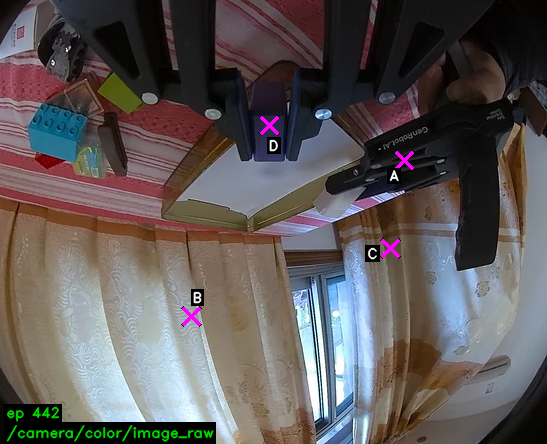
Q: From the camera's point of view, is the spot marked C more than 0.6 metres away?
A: yes
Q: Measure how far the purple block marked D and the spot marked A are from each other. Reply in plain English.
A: Measured point to point, the purple block marked D and the spot marked A are 0.094 metres apart.
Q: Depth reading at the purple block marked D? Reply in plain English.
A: Along the camera's viewing axis, the purple block marked D is 0.091 metres out.
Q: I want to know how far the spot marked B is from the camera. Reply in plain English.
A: The photo places the spot marked B at a depth of 0.430 metres.
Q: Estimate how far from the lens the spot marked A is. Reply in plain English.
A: The camera sees the spot marked A at a depth of 0.117 metres.
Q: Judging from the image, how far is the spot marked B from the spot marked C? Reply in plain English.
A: Measured in 3D, the distance from the spot marked B to the spot marked C is 1.108 metres.
